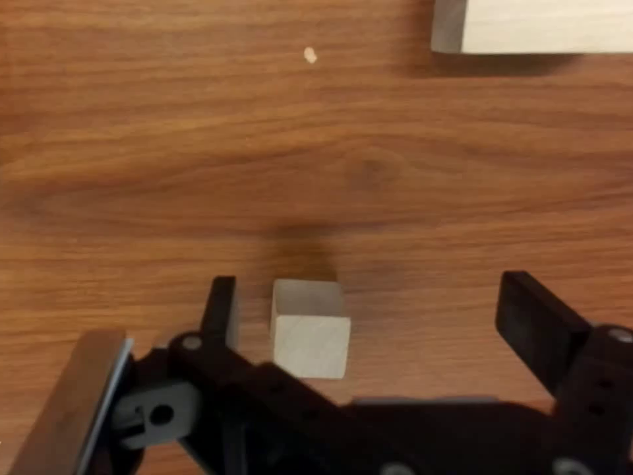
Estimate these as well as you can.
<question>The small plain light-wood cube at x=312, y=346 or the point at x=515, y=256, which one's closer?</question>
<answer>The small plain light-wood cube at x=312, y=346.</answer>
<question>For this image, determine the depth of the tiny pale fleck at x=310, y=56.</question>
<answer>17.7 centimeters.</answer>
<question>what depth is the point at x=102, y=152 at</question>
<answer>18.0 centimeters.</answer>
<question>How far does the camera sit from the point at x=78, y=329?</question>
<answer>20.5 centimeters.</answer>
<question>Is the gap between the camera and the point at x=326, y=125 smaller than 40 centimeters? Write 1 for yes and 0 for no.</question>
<answer>1</answer>
<question>Distance of the point at x=496, y=233 from the lens?</question>
<answer>20.9 centimeters.</answer>
<question>34 centimeters: is the point at x=458, y=140 farther than that from the camera? Write 1 for yes and 0 for no.</question>
<answer>0</answer>
<question>How far are the tiny pale fleck at x=310, y=56 and the small plain light-wood cube at x=312, y=346 from each other?</question>
<answer>10.8 centimeters.</answer>
